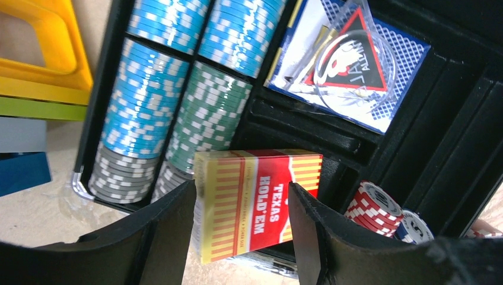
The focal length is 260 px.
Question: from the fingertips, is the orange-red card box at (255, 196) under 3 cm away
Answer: yes

